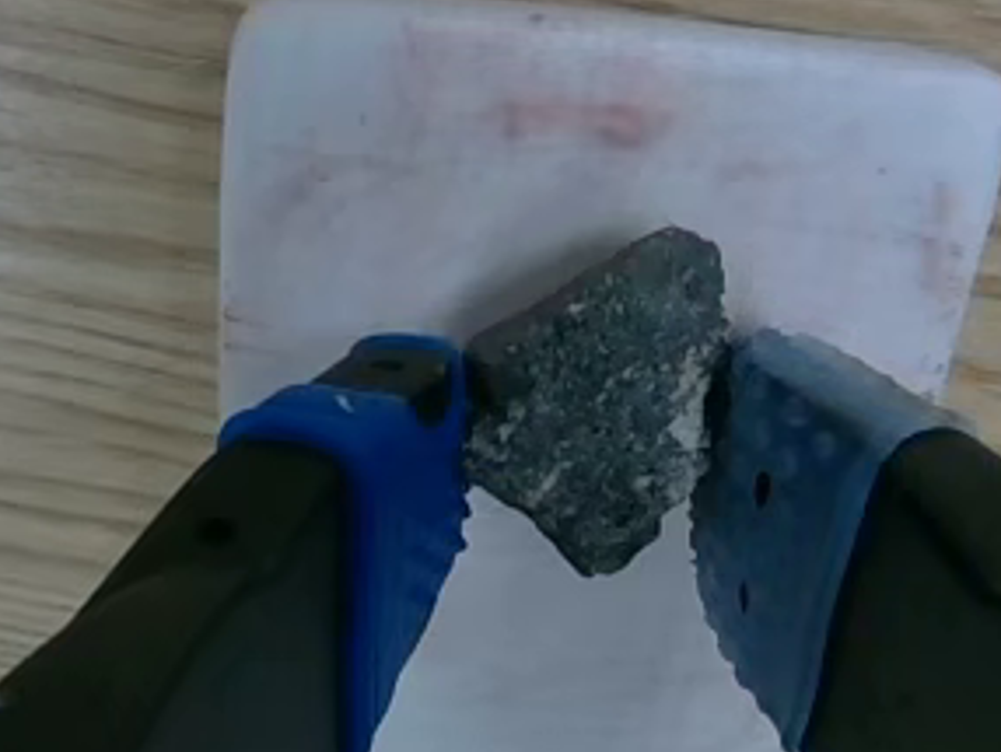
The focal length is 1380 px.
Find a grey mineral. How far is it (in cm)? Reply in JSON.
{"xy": [600, 379], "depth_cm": 12.9}
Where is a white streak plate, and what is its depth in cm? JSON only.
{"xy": [614, 138], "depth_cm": 11.3}
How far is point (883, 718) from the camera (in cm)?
10.9
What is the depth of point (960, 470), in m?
0.10
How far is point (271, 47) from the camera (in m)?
0.11
